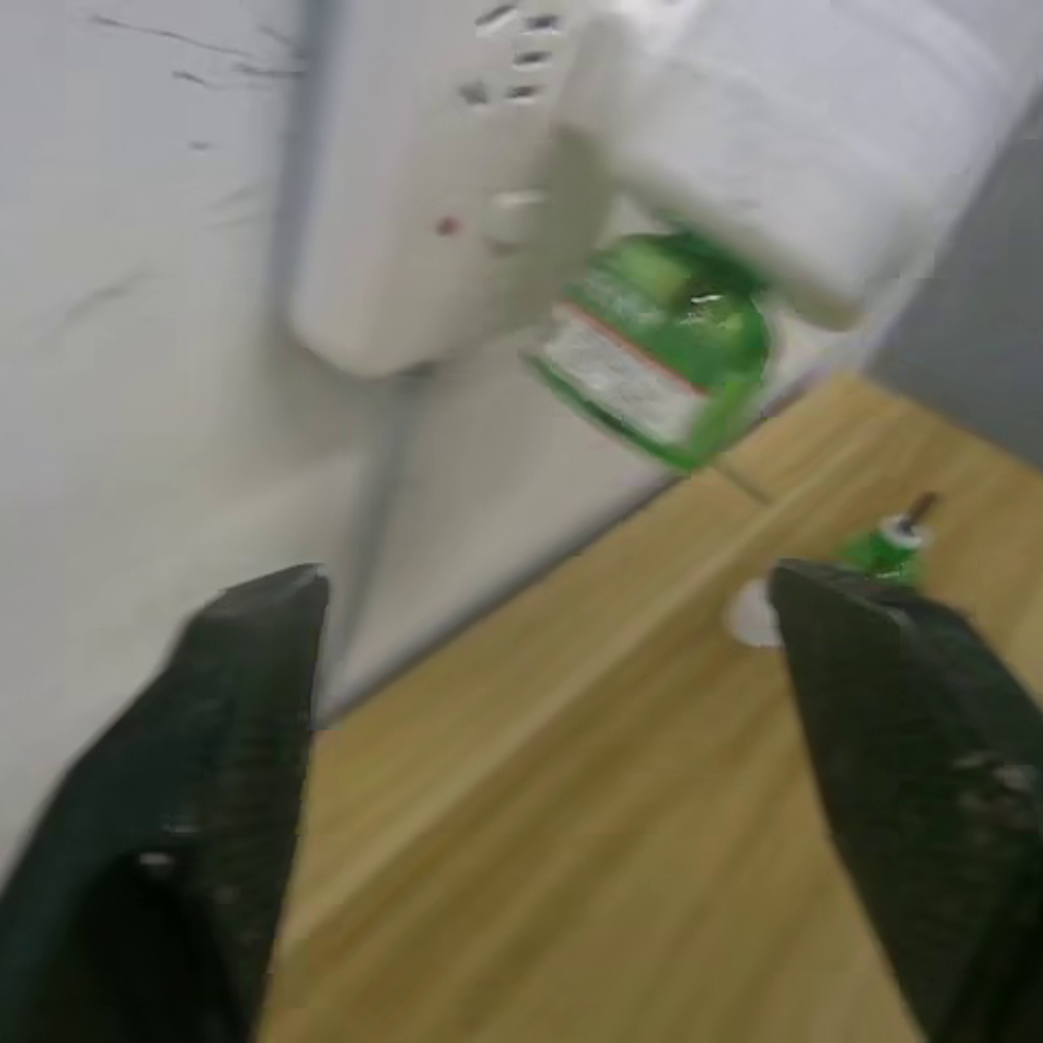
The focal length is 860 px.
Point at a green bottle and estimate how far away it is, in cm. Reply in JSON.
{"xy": [659, 346], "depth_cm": 16.2}
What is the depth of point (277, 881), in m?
0.073
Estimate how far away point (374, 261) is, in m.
0.164
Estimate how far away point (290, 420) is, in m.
0.228
